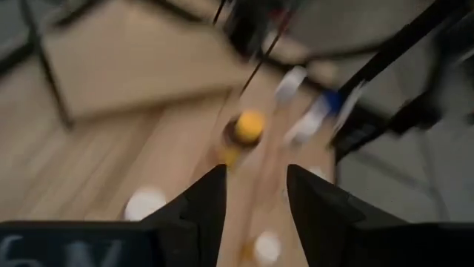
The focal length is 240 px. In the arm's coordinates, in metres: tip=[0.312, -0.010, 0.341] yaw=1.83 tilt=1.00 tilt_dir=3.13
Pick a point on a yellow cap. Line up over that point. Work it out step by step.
Yellow cap: pixel (249, 126)
Going straight down, the gripper lands at: (161, 263)
Gap right in the image ≈ 0.097 m
Gap up in the image ≈ 0.203 m
Image right, in the arm's axes = (cos(yaw), sin(yaw)) = (cos(1.83), sin(1.83)) = (-0.256, 0.967)
Image up, in the arm's axes = (-sin(yaw), cos(yaw)) = (-0.967, -0.256)
Move = gap right * image right + gap up * image up = 0.097 * (-0.256, 0.967) + 0.203 * (-0.967, -0.256) = (-0.221, 0.042) m
New position = tip + move = (0.312, -0.010) + (-0.221, 0.042) = (0.091, 0.032) m
Distance to move = sqrt((-0.221)^2 + 0.042^2) = 0.225 m
Already lined up (within 0.02 m)? 0.225 >= 0.02, so no
